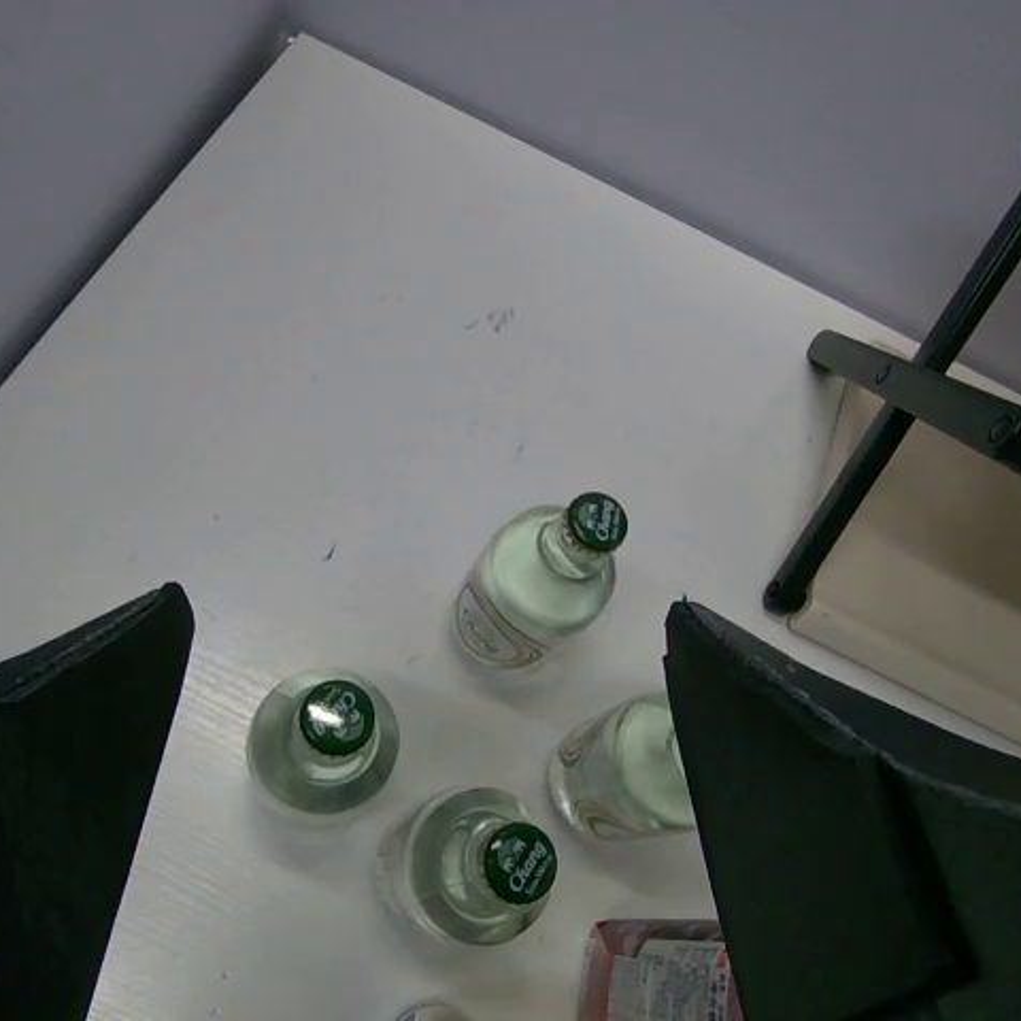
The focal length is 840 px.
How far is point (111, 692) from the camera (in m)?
0.12
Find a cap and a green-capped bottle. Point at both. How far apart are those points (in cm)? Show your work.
Cap: pixel (520, 856), depth ≈ 29.1 cm
Green-capped bottle: pixel (322, 749), depth ≈ 29.3 cm
Difference across the image ≈ 7.9 cm
Depth difference = 29.3 - 29.1 = 0.2 cm
Straight-line distance = √(difference across the image² + depth difference²) = √(7.9² + 0.2²) = 7.9 cm
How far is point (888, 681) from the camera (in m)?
0.54
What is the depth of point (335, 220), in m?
0.60
